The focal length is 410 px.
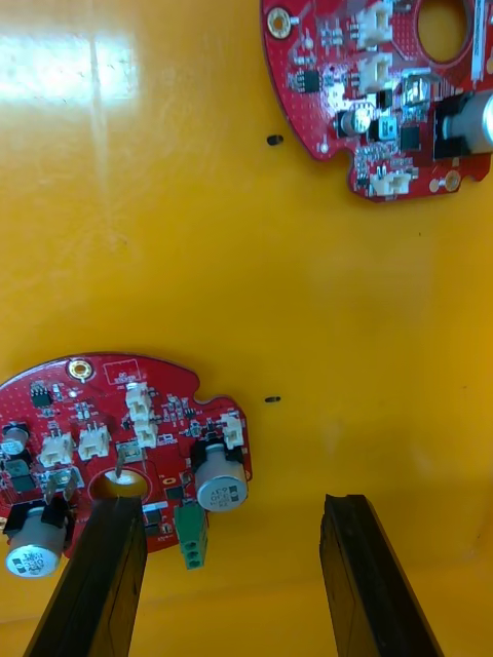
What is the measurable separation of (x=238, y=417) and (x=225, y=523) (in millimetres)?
55

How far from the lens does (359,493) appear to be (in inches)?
6.45

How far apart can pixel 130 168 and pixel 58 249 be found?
3.2 cm

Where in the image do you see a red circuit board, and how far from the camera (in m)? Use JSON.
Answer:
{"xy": [113, 453], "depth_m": 0.131}

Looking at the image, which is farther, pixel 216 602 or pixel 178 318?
pixel 216 602

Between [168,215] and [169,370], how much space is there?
0.153 ft

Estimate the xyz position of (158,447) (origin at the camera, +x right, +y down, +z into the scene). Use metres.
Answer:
(-0.026, 0.042, 0.133)

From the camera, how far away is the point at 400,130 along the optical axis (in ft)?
0.376

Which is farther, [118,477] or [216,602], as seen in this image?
[216,602]

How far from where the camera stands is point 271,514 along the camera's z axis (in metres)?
0.160

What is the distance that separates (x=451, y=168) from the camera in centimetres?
12.3

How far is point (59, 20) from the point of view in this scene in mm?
104

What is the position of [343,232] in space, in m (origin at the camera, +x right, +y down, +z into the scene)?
(0.035, -0.028, 0.131)

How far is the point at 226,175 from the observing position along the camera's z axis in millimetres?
121

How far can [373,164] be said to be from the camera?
0.378 feet

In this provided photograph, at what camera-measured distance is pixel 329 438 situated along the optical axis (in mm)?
154

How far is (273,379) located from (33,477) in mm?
85
